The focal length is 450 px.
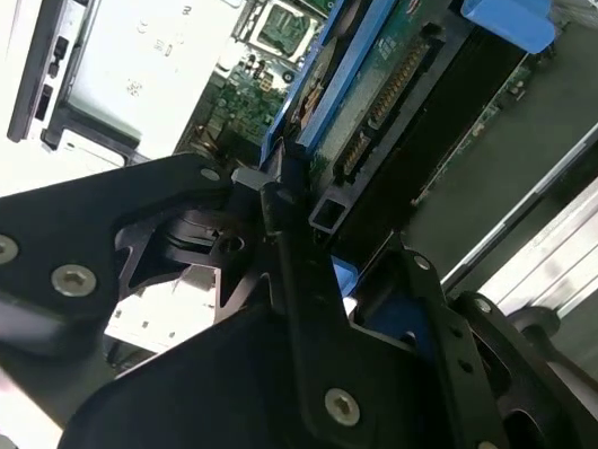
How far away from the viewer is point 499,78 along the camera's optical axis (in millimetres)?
97

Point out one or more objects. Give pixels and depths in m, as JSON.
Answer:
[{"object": "disk", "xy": [392, 80], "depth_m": 0.104}]

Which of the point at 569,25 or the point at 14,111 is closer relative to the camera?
the point at 14,111

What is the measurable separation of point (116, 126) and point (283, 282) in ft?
0.87

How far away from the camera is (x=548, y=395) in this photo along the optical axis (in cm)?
9.5

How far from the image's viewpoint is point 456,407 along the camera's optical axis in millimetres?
75

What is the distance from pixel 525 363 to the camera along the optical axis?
10.2cm

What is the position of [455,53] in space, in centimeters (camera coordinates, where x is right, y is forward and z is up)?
(3.3, 9.5, 3.7)

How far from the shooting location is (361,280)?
0.425ft

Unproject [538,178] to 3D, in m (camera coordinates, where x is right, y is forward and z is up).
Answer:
(0.171, 0.317, 0.033)

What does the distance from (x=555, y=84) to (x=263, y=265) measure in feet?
1.22

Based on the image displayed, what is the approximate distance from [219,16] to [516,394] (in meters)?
0.25

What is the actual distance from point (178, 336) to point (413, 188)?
60.0cm

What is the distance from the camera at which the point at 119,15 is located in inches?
10.43

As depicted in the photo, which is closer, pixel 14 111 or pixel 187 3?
pixel 187 3

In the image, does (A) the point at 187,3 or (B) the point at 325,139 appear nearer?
(B) the point at 325,139

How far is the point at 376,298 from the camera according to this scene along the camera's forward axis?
0.409ft

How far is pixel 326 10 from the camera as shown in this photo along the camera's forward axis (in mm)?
389
